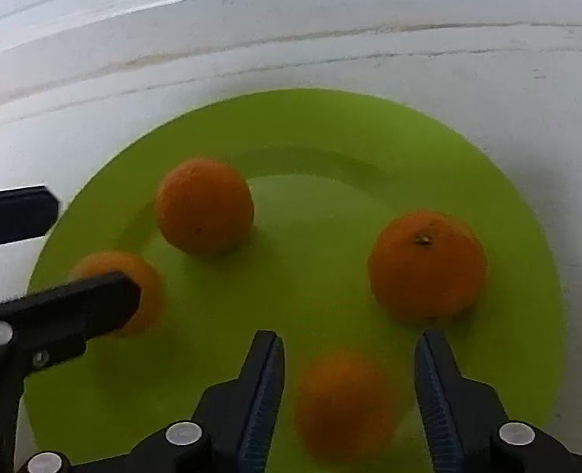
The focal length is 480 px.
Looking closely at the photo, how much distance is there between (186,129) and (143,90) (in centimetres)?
8.3

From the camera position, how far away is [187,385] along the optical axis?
17.6 centimetres

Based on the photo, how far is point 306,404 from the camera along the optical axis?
14.1cm

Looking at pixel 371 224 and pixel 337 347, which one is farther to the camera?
pixel 371 224

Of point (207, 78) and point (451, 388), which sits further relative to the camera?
point (207, 78)

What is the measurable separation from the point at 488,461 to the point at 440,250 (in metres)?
0.090

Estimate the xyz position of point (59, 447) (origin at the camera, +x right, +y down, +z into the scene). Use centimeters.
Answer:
(-9.0, 8.0, 15.4)

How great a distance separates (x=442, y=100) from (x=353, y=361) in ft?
0.538

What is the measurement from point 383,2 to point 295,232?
168 mm

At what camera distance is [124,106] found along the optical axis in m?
0.284

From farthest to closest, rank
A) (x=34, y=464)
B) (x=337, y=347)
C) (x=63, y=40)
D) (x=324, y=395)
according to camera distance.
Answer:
1. (x=63, y=40)
2. (x=337, y=347)
3. (x=324, y=395)
4. (x=34, y=464)

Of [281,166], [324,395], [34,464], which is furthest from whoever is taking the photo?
[281,166]

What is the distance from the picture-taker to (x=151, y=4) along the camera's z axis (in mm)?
269

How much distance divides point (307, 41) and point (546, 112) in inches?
6.15

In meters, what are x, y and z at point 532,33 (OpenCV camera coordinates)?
(0.161, -0.138, 0.273)

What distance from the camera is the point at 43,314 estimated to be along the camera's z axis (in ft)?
0.348

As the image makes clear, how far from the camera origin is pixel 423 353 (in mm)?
105

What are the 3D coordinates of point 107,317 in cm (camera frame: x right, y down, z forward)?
(-5.1, 2.3, 12.4)

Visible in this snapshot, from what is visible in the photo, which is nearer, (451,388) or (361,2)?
(451,388)

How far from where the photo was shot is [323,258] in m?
0.197

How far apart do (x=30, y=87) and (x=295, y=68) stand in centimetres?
20.4

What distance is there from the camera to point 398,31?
287 mm

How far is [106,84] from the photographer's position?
0.986 feet
